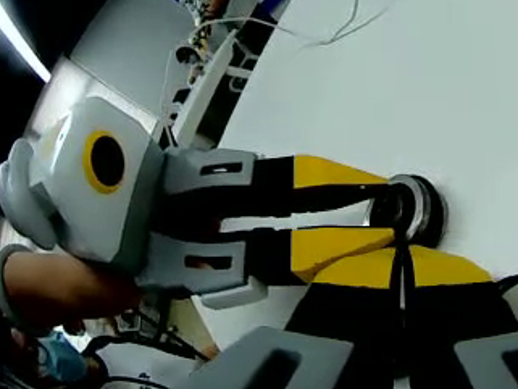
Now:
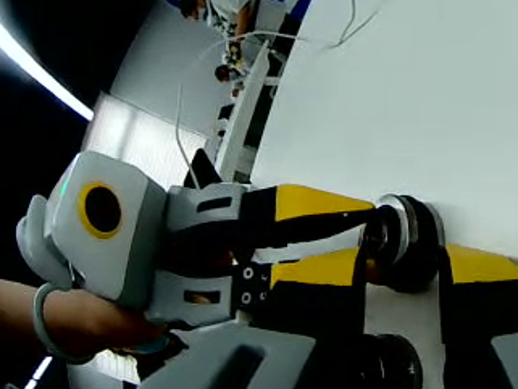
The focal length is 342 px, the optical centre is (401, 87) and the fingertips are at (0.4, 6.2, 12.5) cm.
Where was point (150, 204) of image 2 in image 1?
[150, 162]
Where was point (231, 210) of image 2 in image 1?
[242, 176]
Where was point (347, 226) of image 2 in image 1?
[359, 199]
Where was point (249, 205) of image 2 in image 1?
[261, 172]
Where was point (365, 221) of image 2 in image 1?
[374, 196]
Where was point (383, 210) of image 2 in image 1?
[397, 187]
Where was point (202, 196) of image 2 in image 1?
[206, 159]
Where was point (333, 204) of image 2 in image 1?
[351, 176]
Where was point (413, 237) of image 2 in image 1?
[426, 214]
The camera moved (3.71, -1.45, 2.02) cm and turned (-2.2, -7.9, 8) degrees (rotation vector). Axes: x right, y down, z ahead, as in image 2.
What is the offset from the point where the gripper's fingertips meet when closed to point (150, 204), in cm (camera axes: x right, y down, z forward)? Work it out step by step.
Match in image 1: (150, 162)
Lens distortion: too large to triangulate
Estimated depth ~ 13.3 cm
Right of the camera ~ -12.9 cm
Down from the camera ~ 6.0 cm
From the fingertips = (right, down, depth) - fingertips = (-12.9, 6.0, 13.3) - (0.4, 6.2, 12.5) = (-13.3, -0.2, 0.8) cm
Between the fingers? no
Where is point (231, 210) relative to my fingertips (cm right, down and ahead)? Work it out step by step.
Match in image 1: (242, 176)
Lens distortion: too large to triangulate
Estimated depth ~ 14.6 cm
Right of the camera ~ -8.4 cm
Down from the camera ~ 6.1 cm
From the fingertips = (right, down, depth) - fingertips = (-8.4, 6.1, 14.6) - (0.4, 6.2, 12.5) = (-8.8, -0.1, 2.1) cm
Between the fingers? no
